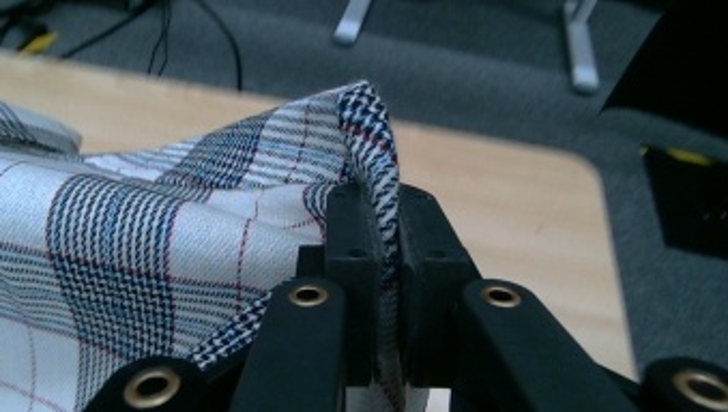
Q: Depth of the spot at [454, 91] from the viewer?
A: About 1.35 m.
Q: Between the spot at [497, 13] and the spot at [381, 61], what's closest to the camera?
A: The spot at [381, 61], I think.
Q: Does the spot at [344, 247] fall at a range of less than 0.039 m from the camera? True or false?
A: false
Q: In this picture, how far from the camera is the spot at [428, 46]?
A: The spot at [428, 46] sits about 1.47 m away.
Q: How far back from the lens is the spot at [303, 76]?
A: About 1.33 m from the camera.
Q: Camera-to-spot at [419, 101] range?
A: Maybe 1.31 m.
